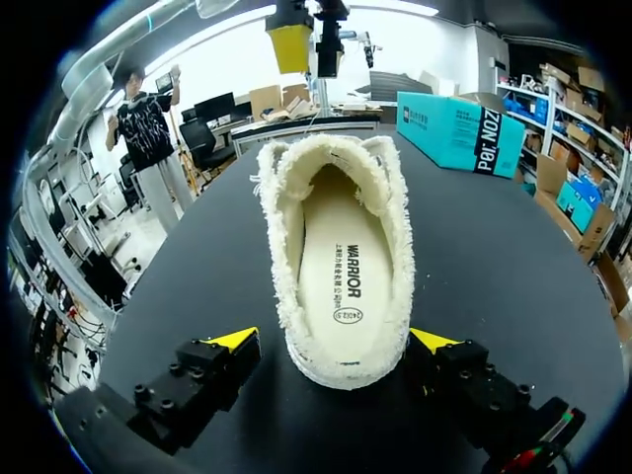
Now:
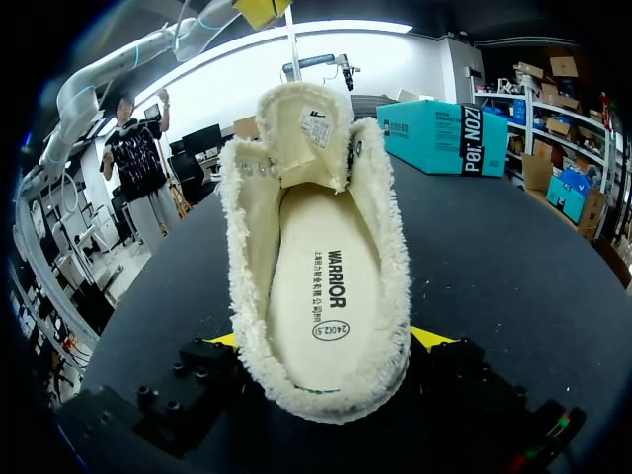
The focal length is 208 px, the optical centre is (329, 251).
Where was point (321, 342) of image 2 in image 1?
[340, 324]
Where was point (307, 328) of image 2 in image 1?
[329, 312]
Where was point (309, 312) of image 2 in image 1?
[331, 299]
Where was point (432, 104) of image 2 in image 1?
[453, 101]
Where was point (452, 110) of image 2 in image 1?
[473, 110]
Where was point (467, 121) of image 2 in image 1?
[485, 123]
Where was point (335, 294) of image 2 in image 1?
[352, 285]
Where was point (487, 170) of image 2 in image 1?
[499, 170]
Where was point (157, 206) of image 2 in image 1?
[166, 173]
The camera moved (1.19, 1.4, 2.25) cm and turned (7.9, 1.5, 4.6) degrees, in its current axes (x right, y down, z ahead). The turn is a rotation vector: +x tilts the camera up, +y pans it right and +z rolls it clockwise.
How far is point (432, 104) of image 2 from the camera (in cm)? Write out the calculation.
In image 1: (453, 101)
Lens distortion: too large to triangulate
Depth: about 25.9 cm
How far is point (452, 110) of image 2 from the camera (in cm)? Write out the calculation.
In image 1: (473, 110)
Lens distortion: too large to triangulate
Depth: about 25.9 cm
